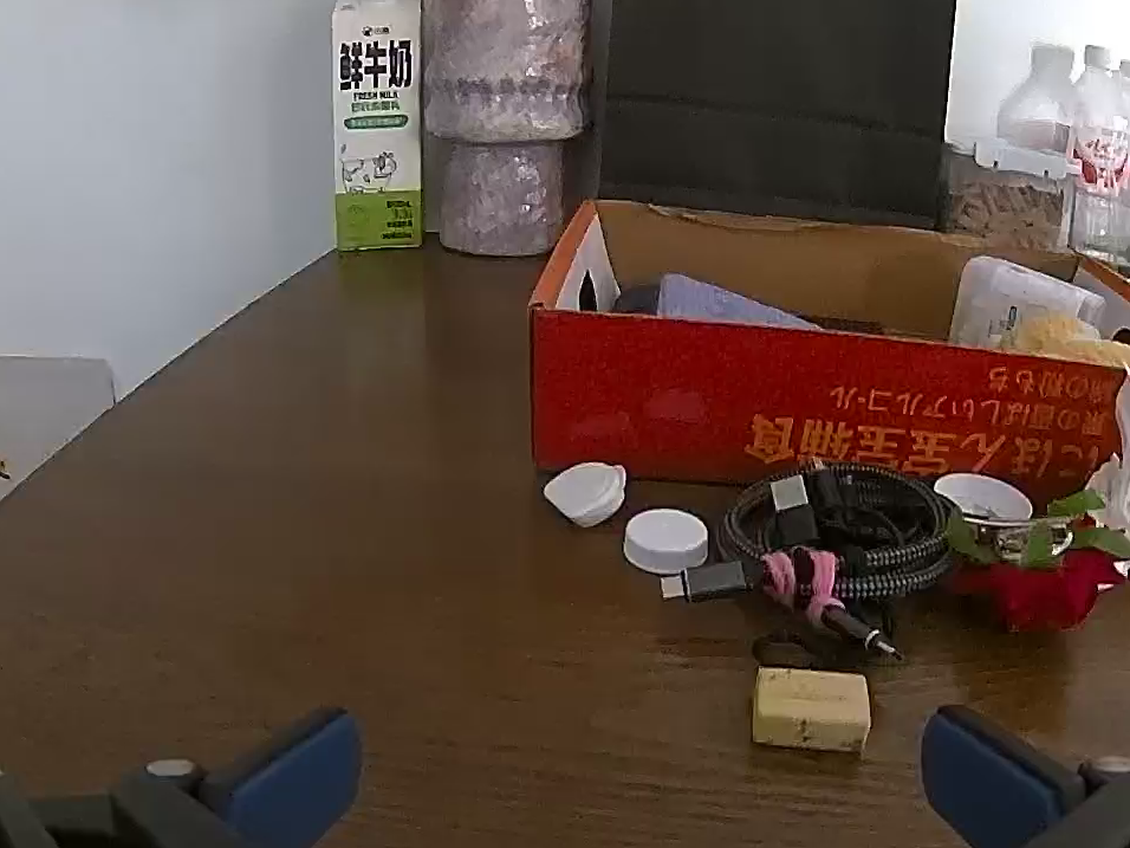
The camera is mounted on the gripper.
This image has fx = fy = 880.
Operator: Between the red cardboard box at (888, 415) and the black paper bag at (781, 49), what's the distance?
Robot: 381 millimeters
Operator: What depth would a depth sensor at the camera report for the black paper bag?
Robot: 581 millimeters
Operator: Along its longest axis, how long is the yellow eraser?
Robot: 34 millimeters
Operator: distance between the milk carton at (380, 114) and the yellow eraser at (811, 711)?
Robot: 599 millimeters
